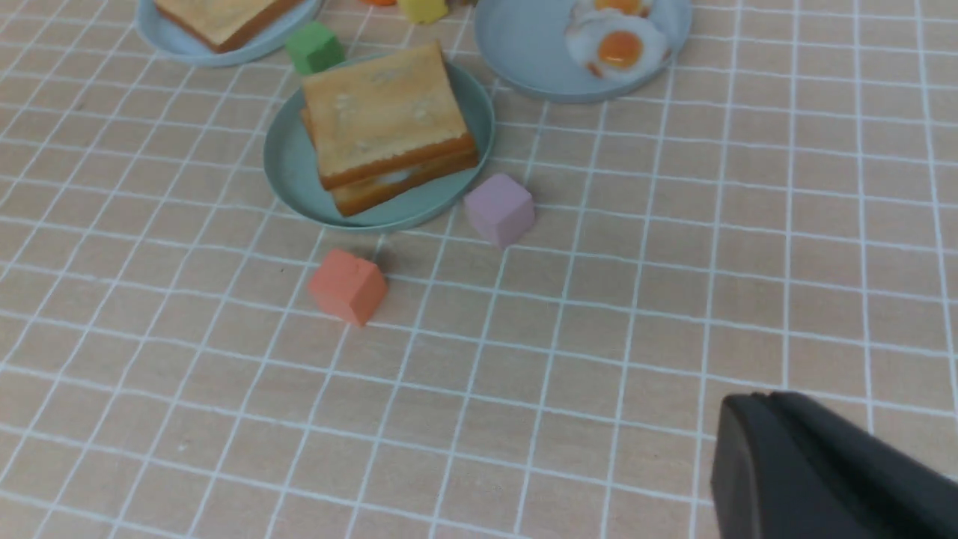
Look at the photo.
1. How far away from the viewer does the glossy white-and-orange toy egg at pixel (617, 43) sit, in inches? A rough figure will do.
Its depth is about 23 inches.
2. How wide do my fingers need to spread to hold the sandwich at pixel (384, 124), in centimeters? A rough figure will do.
Just about 11 centimeters.
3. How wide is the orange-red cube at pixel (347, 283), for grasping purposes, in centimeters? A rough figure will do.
About 5 centimeters.
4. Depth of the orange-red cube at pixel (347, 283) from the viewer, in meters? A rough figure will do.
It's about 0.46 meters away.
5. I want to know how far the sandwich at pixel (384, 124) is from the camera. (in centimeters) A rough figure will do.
I'd estimate 51 centimeters.
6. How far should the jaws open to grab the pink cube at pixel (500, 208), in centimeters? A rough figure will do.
Probably around 5 centimeters.
